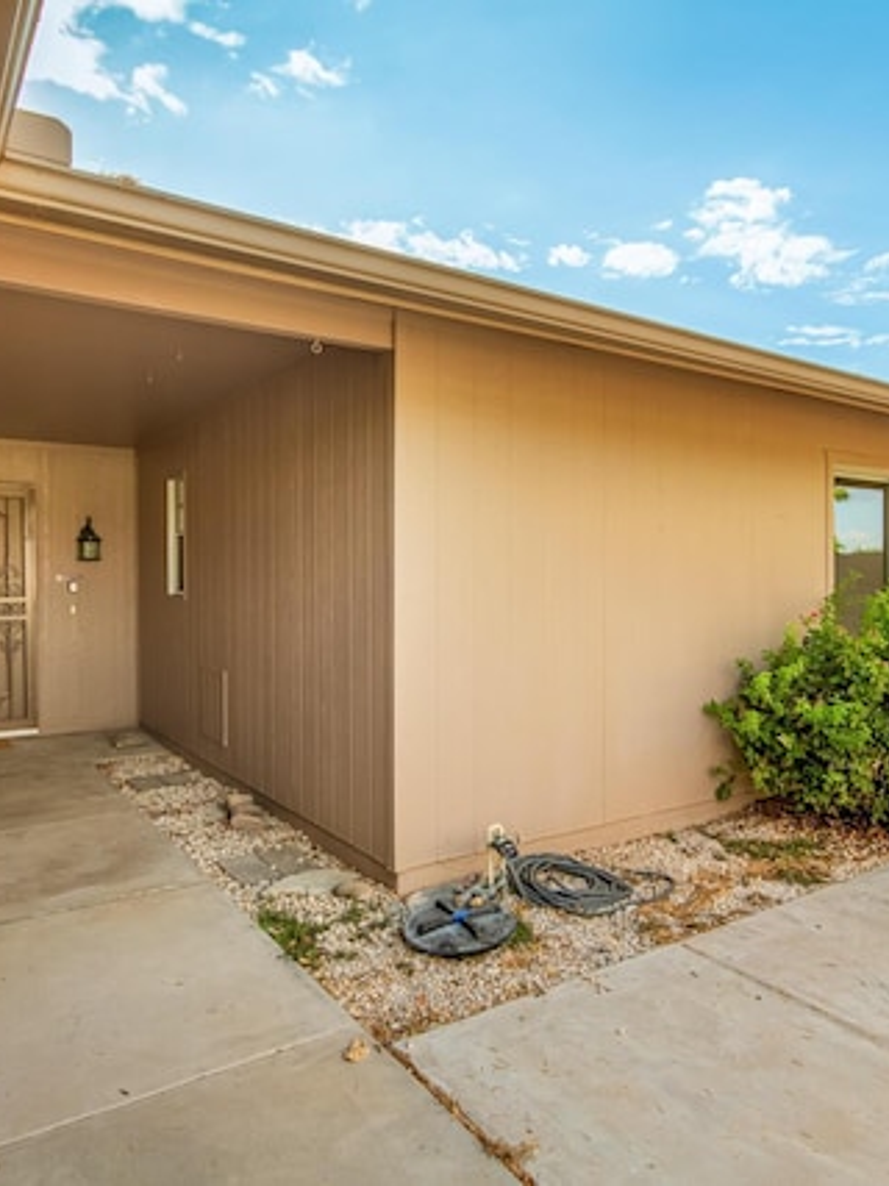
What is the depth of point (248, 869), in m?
3.727
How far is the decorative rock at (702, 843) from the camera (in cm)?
414.8
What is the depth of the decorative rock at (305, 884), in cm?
352.9
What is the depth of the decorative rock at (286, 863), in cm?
383.8
